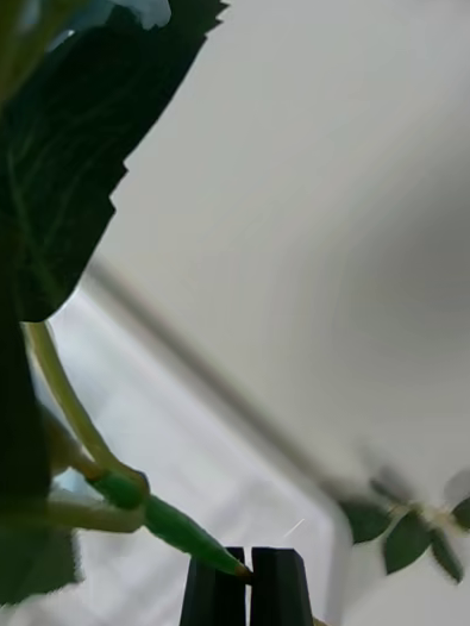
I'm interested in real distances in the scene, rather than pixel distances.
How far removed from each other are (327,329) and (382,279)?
5.5 centimetres

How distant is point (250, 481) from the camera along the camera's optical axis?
1.211 feet

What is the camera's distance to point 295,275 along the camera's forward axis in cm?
35.3

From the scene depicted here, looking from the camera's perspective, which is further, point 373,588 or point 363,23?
point 373,588

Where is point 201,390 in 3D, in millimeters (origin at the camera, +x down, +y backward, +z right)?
(62, -372, -26)

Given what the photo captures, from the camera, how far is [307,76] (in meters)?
0.333

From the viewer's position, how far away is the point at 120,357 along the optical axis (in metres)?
0.371

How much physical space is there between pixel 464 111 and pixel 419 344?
0.169 metres

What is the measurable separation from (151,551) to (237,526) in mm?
78

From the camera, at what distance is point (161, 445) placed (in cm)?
37.5

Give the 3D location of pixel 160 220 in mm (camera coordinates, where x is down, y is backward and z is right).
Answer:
(-70, -360, -57)

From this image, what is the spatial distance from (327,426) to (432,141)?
8.89 inches

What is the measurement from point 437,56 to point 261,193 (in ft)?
0.500

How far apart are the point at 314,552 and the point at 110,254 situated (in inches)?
10.63

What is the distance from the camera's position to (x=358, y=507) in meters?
0.371

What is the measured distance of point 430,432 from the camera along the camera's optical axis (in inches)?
14.02

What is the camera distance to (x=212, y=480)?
1.227 ft

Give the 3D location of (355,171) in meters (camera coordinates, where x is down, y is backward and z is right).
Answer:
(-0.102, -0.338, 0.087)

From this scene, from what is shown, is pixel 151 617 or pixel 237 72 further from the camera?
pixel 151 617

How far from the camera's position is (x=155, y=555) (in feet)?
1.270
